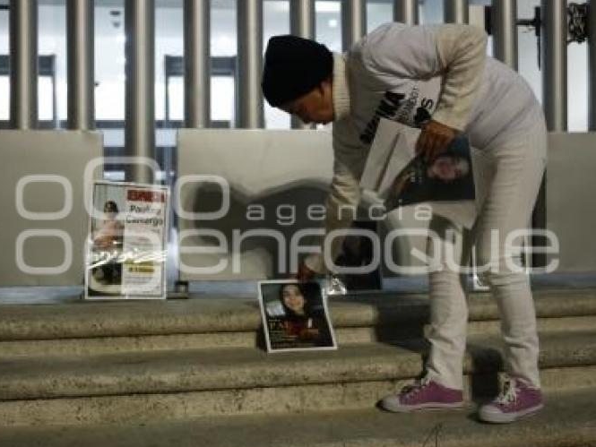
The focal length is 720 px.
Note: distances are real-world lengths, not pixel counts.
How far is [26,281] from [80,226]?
0.32m

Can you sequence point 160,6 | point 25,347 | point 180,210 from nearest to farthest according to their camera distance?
1. point 25,347
2. point 180,210
3. point 160,6

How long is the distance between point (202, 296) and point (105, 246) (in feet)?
1.40

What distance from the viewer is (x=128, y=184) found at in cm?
279

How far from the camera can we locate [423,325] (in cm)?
252

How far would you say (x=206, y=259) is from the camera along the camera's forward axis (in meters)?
2.98

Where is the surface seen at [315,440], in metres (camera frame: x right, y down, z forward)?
(0.04, 0.55, 1.83)

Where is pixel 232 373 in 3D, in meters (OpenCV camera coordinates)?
(-0.19, 0.43, 2.04)

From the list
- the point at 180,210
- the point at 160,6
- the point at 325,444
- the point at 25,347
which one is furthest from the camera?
the point at 160,6

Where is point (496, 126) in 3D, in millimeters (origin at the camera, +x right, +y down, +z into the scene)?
(532, -259, 1946)

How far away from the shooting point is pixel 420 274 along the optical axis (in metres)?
3.37

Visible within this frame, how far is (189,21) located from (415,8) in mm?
1119

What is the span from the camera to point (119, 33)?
9.46 meters

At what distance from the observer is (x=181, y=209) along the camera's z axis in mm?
2969

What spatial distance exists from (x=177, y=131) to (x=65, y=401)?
4.42 ft

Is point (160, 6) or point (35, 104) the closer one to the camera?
point (35, 104)

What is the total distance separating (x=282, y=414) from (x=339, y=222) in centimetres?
60

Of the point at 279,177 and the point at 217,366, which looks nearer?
the point at 217,366

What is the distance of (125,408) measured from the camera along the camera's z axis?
199 cm

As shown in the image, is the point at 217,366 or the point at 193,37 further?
the point at 193,37

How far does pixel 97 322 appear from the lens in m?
2.24

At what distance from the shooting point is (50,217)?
296 centimetres

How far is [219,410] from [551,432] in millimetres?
908
